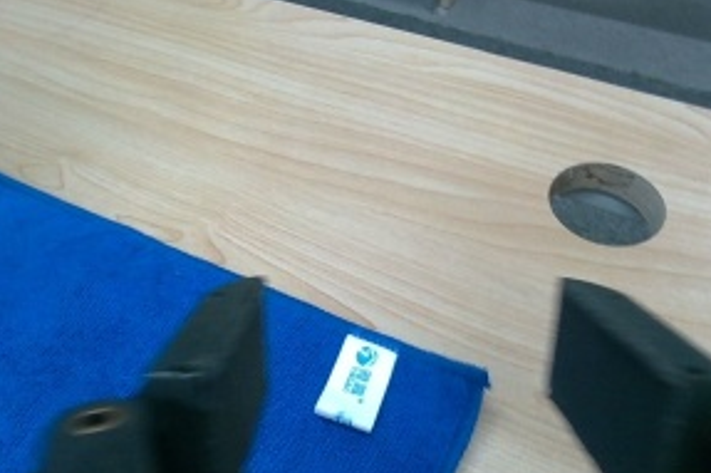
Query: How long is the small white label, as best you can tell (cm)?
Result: 3.0 centimetres
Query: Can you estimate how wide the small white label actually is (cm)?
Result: 1.9 centimetres
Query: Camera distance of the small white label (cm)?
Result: 19.5 centimetres
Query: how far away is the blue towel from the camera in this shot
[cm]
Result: 22.2 centimetres
